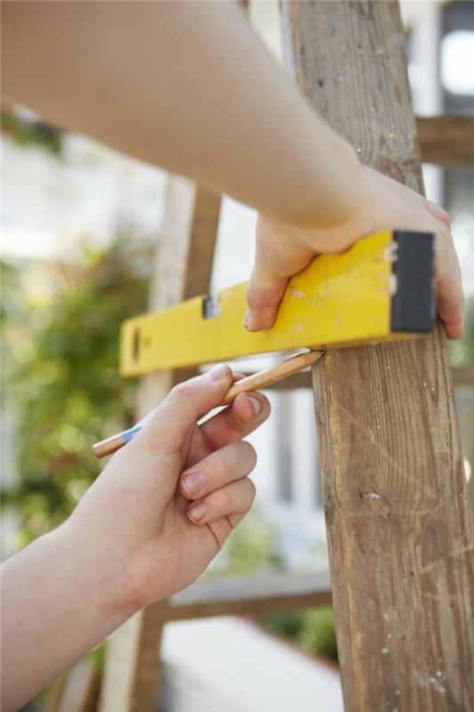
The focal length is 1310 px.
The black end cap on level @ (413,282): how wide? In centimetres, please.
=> Around 1.8 cm.
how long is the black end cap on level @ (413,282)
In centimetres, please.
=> Around 4.9 cm.
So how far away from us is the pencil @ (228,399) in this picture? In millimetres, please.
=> Around 826 mm.
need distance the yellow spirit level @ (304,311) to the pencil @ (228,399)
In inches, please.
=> Around 4.5 in.
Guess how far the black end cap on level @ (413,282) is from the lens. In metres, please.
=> Around 0.644 m.
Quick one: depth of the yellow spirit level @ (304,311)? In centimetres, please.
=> Around 73.5 cm.
